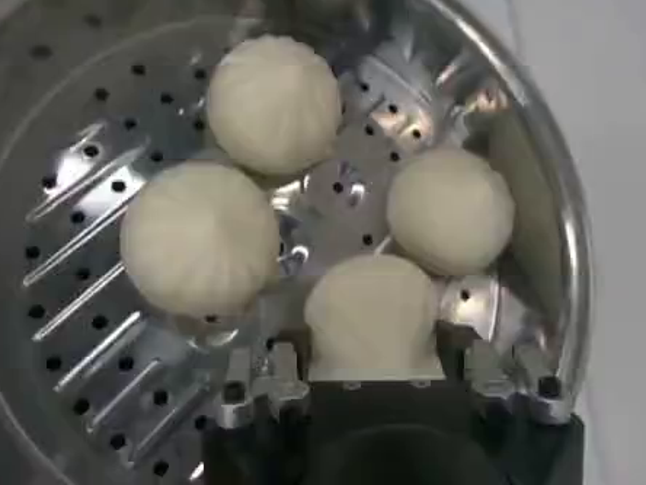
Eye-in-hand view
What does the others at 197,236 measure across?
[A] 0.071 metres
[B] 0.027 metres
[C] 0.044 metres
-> A
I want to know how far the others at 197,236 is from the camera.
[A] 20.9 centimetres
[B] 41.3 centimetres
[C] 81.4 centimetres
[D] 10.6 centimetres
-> A
